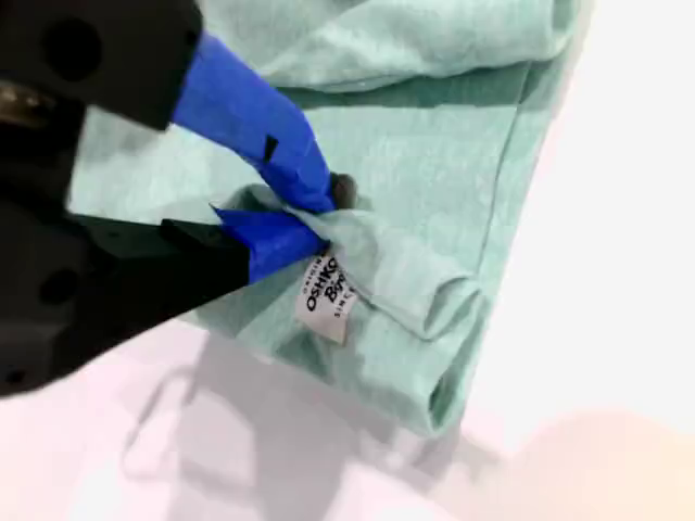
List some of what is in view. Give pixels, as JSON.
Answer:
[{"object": "t-shirt", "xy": [434, 163]}]

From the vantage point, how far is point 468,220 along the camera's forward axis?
0.376 ft
